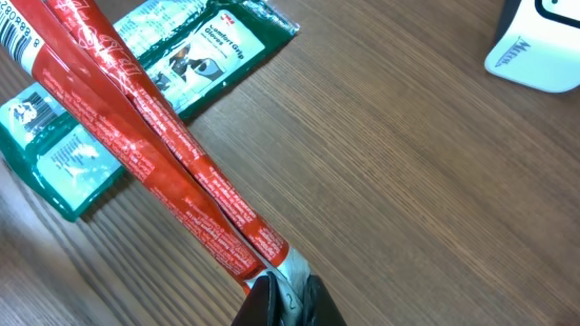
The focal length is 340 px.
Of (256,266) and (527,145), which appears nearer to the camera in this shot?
(256,266)

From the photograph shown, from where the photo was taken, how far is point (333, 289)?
297 millimetres

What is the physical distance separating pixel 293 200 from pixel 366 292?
104mm

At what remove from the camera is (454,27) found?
363 millimetres

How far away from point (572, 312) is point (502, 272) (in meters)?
0.06

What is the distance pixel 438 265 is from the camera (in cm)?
30.1

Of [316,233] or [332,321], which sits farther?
[316,233]

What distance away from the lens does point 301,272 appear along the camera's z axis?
9.1 cm

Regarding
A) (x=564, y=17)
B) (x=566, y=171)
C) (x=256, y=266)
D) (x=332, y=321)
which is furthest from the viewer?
(x=566, y=171)

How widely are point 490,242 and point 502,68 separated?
17.0 cm

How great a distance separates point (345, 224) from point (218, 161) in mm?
133

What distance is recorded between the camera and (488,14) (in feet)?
1.21

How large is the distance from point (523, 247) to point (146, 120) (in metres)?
0.34

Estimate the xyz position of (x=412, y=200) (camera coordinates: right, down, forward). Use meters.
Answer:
(0.113, 0.035, 0.316)

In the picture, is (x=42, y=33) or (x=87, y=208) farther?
(x=87, y=208)

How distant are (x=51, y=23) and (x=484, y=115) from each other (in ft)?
1.18

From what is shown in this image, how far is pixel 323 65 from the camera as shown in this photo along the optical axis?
13.86 inches

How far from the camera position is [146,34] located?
1.134 ft

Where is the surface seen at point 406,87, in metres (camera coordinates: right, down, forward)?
(0.118, -0.076, 0.345)

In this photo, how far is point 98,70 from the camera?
81 mm

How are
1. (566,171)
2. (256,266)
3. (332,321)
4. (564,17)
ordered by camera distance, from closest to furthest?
(332,321) < (256,266) < (564,17) < (566,171)

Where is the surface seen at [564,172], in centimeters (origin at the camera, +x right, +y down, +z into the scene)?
(26.2, 1.0, 32.2)

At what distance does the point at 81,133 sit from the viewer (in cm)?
31.4
